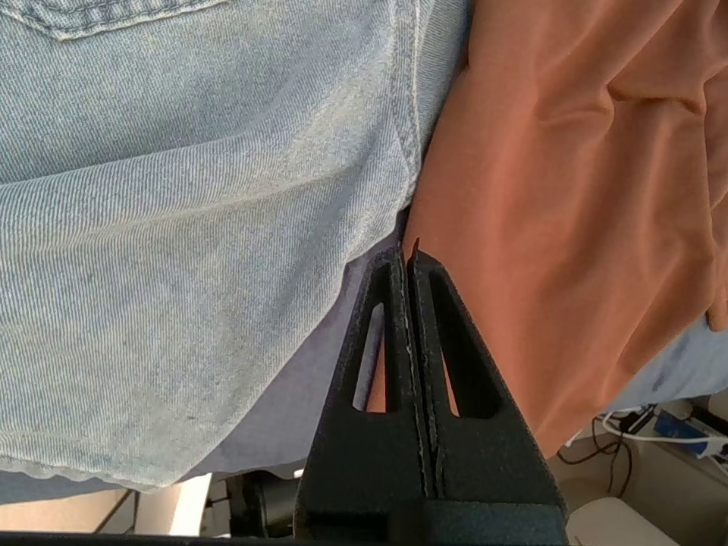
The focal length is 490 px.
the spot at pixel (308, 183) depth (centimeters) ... 23.4
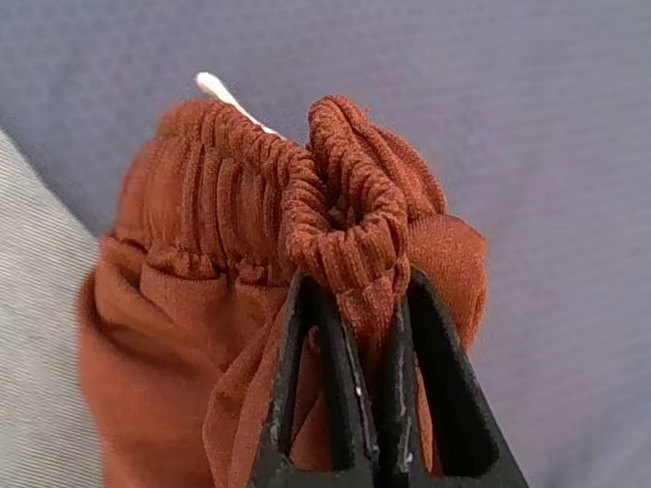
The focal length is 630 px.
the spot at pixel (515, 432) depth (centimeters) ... 22.9
